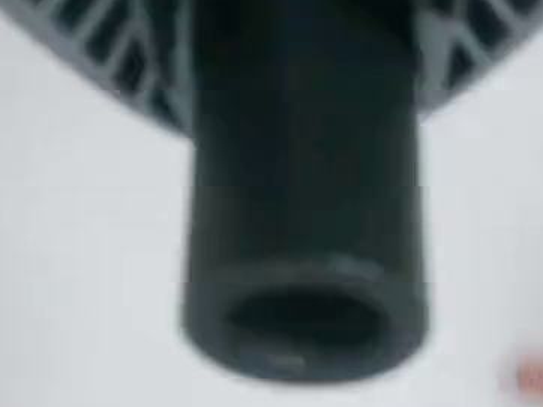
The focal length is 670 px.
estimated depth of point (269, 137) (cm)	10
the black sleeve at (305, 235) observed depth (cm)	10
range to point (435, 35) (cm)	11
range to point (98, 119) (cm)	35
point (290, 239) range from camera (cm)	10
point (483, 197) depth from viewpoint (cm)	34
point (482, 224) distance to camera (cm)	34
